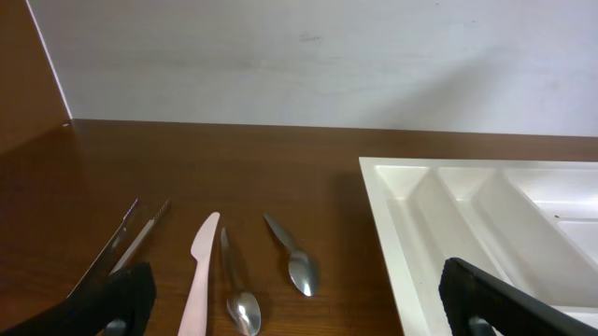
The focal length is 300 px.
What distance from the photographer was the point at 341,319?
26.1 centimetres

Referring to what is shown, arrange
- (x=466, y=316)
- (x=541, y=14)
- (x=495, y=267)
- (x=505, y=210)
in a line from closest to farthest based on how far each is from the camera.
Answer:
1. (x=466, y=316)
2. (x=495, y=267)
3. (x=505, y=210)
4. (x=541, y=14)

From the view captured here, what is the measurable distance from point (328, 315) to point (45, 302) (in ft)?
0.84

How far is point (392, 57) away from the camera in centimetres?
54.3

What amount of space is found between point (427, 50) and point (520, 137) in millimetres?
255

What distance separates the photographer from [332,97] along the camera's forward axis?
58.7 cm

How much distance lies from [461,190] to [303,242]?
0.736 ft

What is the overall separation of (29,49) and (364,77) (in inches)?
24.09

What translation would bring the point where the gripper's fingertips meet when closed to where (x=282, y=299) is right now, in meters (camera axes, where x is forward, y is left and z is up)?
(0.183, 0.015, -0.086)

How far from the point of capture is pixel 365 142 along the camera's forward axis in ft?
1.84

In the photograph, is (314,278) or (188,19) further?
(188,19)

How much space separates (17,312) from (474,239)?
0.42 m

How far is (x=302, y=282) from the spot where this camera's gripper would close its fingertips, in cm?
19.9

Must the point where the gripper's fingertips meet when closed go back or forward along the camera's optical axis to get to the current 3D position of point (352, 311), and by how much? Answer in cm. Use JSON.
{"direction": "forward", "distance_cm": 17.3}

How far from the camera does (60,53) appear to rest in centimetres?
57.9

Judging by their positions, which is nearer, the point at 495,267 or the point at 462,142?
the point at 495,267

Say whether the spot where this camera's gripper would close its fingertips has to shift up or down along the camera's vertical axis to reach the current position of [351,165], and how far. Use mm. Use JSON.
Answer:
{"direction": "up", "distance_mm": 38}

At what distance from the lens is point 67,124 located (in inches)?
24.41

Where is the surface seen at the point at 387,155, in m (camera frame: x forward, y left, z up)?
(0.520, -0.149, 0.023)

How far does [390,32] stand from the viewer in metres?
0.52

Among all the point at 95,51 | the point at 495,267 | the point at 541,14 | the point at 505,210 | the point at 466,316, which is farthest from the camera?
the point at 95,51

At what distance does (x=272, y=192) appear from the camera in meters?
0.42

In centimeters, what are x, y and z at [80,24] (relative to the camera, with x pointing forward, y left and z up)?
(55.0, 40.2, 26.4)

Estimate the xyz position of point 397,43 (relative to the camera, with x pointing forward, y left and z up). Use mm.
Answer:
(531, -171, 220)

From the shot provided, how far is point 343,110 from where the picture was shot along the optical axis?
599 millimetres

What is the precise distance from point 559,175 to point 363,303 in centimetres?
31.9

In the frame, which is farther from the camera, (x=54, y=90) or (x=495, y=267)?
(x=54, y=90)
